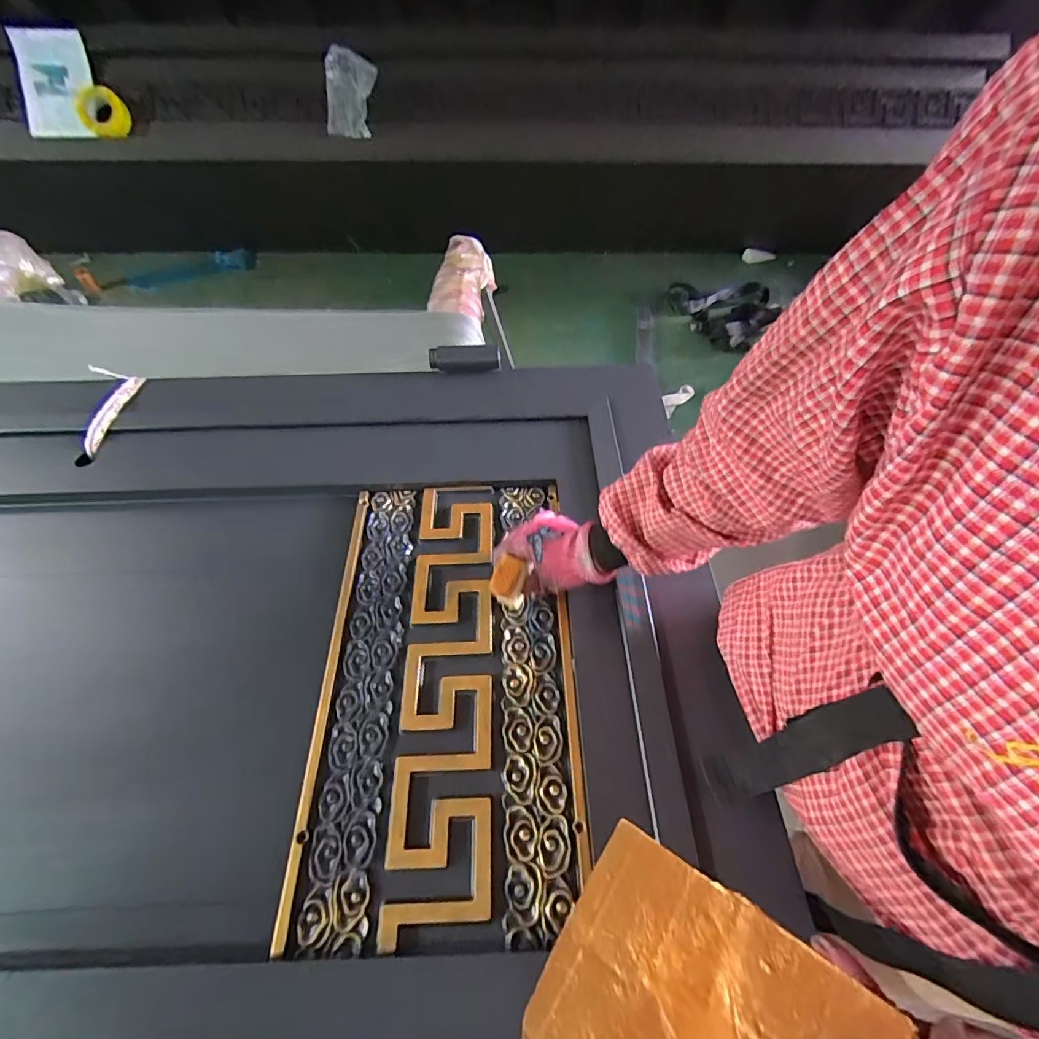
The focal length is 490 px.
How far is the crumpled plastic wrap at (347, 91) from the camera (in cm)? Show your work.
Edges: (351, 49), (341, 137)
True size: about 26.2 cm
Apparent size = sqrt((351 - 341)^2 + (137 - 49)^2) = 89 px
Distance from the camera = focal length * true size / apparent size = 490 * 26.2 / 89 = 144.2 cm
